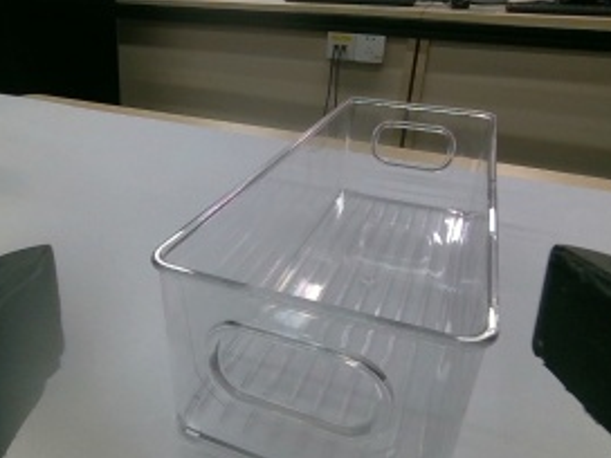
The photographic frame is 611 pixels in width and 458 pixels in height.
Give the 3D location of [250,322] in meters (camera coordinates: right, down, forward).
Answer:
(-0.016, 0.027, 0.141)

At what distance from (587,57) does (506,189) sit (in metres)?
1.195

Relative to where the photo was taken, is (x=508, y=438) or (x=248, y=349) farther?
(x=508, y=438)

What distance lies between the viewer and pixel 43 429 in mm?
174

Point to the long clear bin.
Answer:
[317, 297]

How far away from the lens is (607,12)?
1386 mm

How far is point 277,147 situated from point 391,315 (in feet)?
0.853

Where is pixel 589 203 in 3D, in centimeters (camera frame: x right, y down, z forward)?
(21.6, -2.0, 39.7)

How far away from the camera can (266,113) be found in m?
1.657

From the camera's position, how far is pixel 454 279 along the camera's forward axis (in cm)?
28.5

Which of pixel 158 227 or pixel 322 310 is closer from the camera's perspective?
pixel 322 310

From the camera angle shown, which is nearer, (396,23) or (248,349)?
(248,349)

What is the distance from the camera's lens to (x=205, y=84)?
1667 millimetres

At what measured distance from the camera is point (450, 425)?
139mm

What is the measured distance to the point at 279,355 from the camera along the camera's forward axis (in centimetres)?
15.0

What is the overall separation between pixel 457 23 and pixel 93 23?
0.968 m

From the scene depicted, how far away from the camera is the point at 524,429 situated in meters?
0.196

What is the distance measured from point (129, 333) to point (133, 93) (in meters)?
1.723
